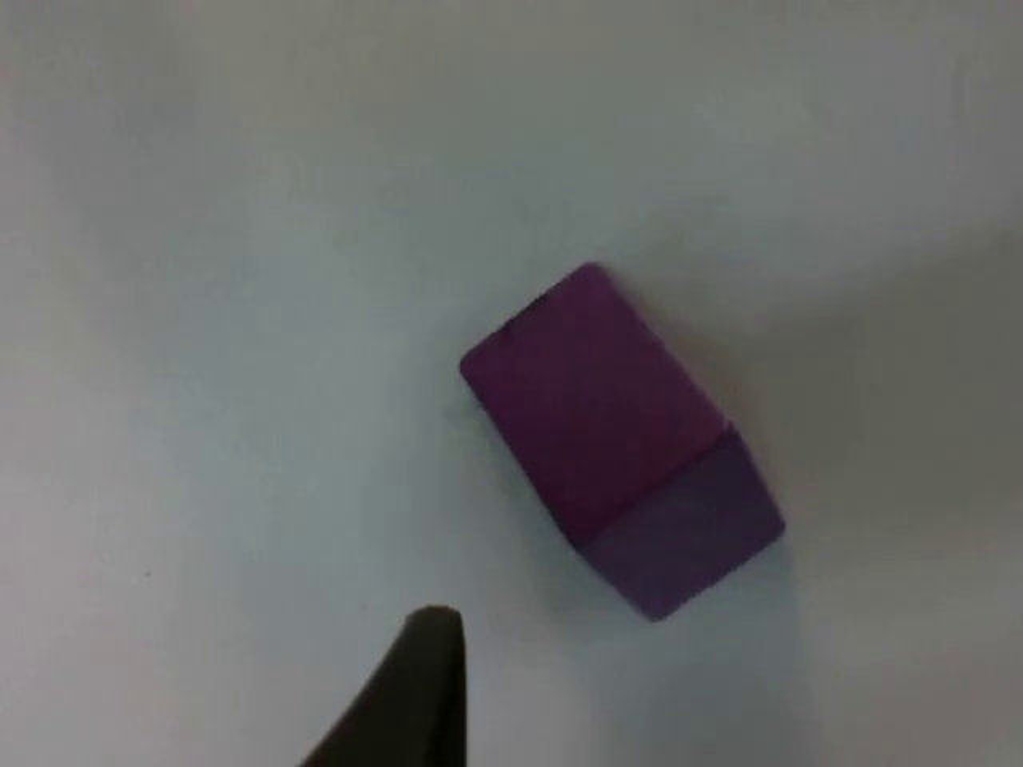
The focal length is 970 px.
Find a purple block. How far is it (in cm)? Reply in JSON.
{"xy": [609, 427], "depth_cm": 14.9}
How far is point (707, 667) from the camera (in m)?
0.182
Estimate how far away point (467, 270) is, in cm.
16.7
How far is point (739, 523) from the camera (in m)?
0.164
